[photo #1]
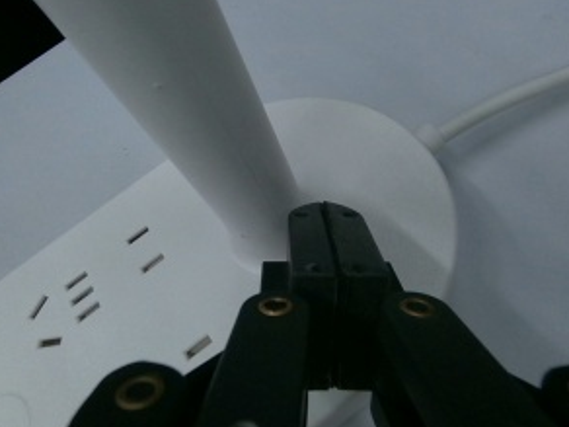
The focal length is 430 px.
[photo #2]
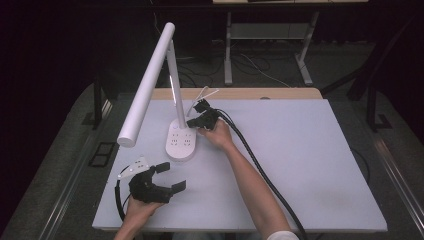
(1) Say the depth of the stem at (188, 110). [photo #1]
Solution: about 2.8 in
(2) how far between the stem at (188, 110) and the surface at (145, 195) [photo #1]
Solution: about 3.3 in
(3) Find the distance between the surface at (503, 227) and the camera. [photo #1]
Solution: about 5.6 in
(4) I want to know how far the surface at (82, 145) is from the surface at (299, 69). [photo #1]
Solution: about 4.6 in
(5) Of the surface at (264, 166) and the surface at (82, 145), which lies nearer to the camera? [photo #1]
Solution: the surface at (264, 166)
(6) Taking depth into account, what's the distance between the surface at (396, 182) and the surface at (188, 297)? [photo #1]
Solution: about 2.8 in
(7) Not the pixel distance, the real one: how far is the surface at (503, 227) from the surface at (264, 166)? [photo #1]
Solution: about 3.7 in
